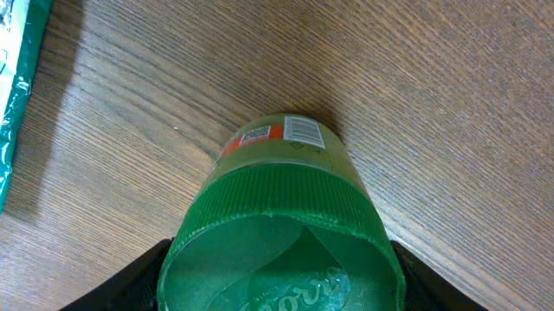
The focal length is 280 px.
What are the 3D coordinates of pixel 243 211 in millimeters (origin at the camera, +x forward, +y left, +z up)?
(64, 7, -13)

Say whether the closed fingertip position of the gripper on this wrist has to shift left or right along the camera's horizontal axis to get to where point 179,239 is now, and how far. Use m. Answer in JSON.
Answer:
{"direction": "left", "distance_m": 0.023}

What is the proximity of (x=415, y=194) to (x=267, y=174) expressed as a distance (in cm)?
11.2

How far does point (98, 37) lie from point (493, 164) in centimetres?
20.4

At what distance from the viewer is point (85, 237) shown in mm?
173

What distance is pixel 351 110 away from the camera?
0.447 ft

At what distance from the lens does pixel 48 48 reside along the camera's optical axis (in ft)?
0.425

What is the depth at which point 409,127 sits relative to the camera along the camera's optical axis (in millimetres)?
139

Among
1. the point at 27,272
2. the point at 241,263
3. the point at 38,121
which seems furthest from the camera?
the point at 27,272

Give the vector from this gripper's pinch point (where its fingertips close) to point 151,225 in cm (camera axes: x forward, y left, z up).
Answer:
(7.2, 7.4, -0.7)

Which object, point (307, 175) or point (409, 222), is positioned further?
point (409, 222)

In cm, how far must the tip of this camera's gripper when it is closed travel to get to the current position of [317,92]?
7.8

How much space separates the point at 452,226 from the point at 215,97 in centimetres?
15.0

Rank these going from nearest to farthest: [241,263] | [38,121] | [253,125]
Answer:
1. [241,263]
2. [253,125]
3. [38,121]

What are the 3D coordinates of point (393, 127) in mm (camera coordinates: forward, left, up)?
(139, -59, 14)

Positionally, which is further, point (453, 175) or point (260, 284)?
point (453, 175)

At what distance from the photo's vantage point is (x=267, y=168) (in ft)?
0.257

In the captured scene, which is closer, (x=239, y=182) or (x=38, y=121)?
(x=239, y=182)

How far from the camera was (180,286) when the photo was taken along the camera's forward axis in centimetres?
7.1

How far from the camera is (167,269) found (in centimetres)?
6.9

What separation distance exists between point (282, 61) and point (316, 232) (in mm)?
88

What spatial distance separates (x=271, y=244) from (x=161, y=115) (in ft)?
0.331

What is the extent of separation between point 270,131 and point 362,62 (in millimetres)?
59

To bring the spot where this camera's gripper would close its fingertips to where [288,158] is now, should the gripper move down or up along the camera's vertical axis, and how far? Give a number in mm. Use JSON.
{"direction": "up", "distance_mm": 34}

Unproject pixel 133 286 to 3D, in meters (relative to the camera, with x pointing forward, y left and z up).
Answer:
(0.062, 0.031, -0.029)

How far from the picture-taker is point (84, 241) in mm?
174

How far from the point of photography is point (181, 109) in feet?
0.455
